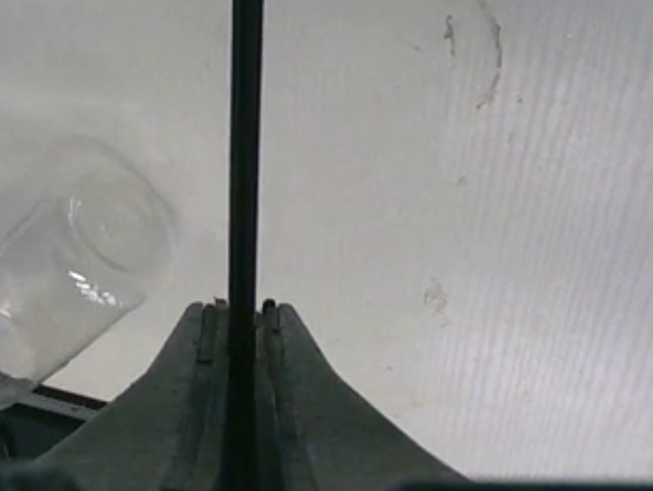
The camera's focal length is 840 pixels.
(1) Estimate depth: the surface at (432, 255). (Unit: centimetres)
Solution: 35.6 cm
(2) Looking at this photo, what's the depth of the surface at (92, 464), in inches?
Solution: 2.9 in
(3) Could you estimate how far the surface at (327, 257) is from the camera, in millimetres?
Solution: 372 mm
